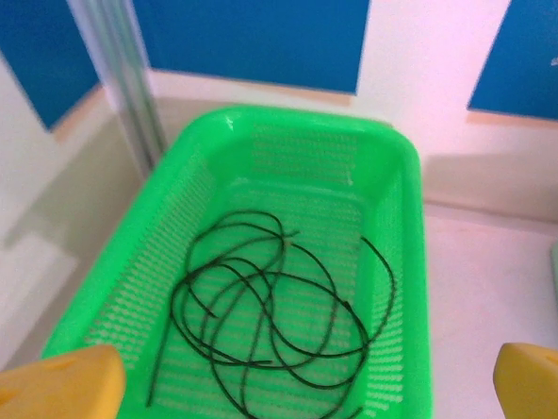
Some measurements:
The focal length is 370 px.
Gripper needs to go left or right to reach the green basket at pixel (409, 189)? Right.
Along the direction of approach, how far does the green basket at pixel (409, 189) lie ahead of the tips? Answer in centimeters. Approximately 28.2 cm.
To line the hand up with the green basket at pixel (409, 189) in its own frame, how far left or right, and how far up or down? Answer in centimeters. Right: 10.5 cm, down: 5.5 cm.
